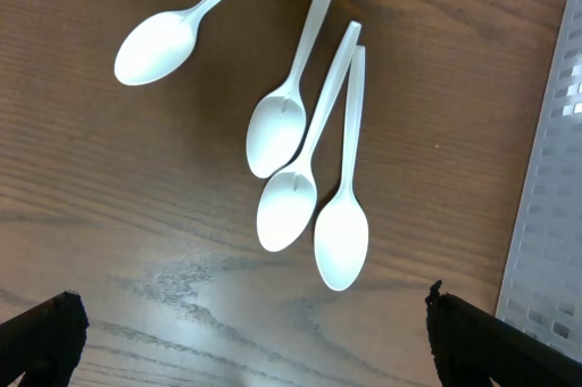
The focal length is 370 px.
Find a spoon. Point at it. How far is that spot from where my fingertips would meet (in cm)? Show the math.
Where the fingertips would meet: pixel (248, 314), depth ~ 9.5 cm
Spoon: pixel (289, 198), depth ~ 25.5 cm
Forward = object depth - fingertip depth = 25.5 - 9.5 = 16.0 cm
Right of the fingertips ~ 2.6 cm
Down from the fingertips ~ -2.4 cm
Distance = sqrt(forward**2 + right**2 + down**2) = sqrt(16.0**2 + 2.6**2 + (-2.4)**2) = 16.4 cm
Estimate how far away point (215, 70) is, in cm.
25.6
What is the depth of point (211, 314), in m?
0.263
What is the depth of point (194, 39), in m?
0.250
